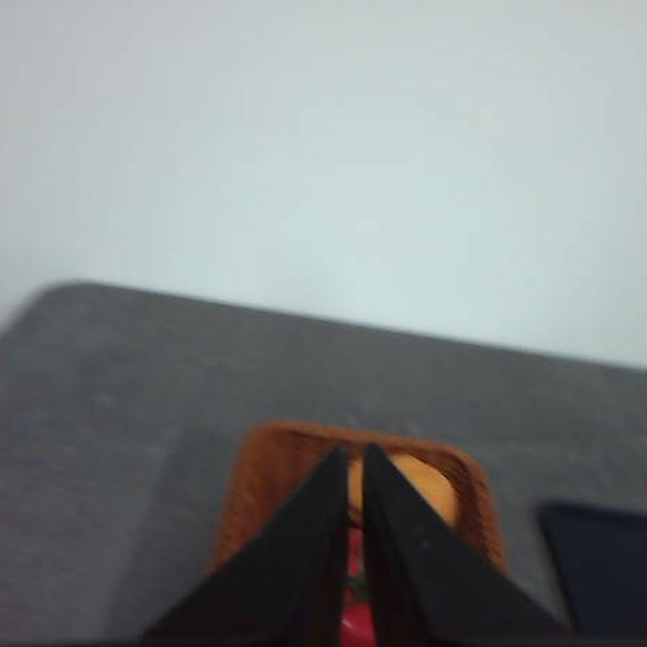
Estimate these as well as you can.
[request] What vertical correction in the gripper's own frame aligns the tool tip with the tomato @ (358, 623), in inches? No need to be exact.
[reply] down: 9
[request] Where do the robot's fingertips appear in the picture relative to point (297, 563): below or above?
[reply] above
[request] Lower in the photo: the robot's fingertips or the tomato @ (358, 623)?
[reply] the tomato @ (358, 623)
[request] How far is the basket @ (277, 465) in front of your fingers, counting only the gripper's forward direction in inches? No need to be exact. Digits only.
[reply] 13
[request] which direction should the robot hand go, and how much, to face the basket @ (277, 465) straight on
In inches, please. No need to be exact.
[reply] left: 3, down: 9
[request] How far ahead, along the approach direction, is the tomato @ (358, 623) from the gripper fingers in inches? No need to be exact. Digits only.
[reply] 7
